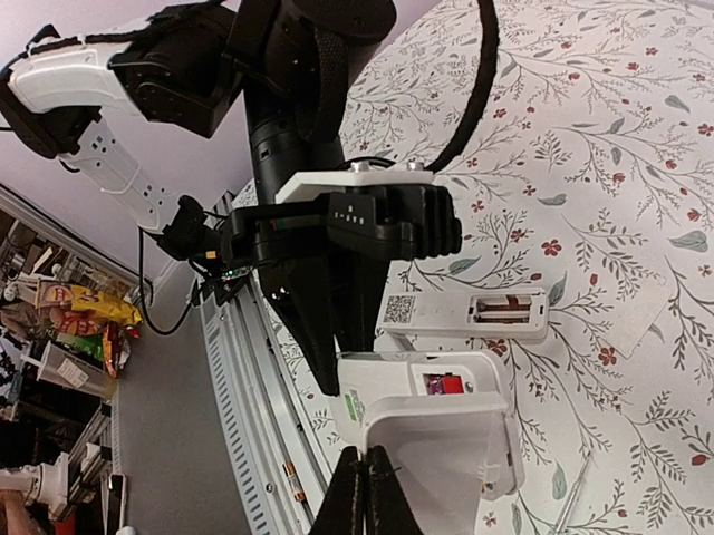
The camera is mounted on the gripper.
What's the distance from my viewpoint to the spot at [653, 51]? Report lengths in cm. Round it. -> Approximately 30 centimeters
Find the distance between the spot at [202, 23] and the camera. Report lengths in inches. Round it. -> Approximately 7 inches
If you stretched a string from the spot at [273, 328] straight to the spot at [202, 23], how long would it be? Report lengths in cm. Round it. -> Approximately 36 centimeters
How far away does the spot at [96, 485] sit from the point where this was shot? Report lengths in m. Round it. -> Approximately 0.60 meters
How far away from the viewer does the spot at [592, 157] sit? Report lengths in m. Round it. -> Approximately 0.30 meters
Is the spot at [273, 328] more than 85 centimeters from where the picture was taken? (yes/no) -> No
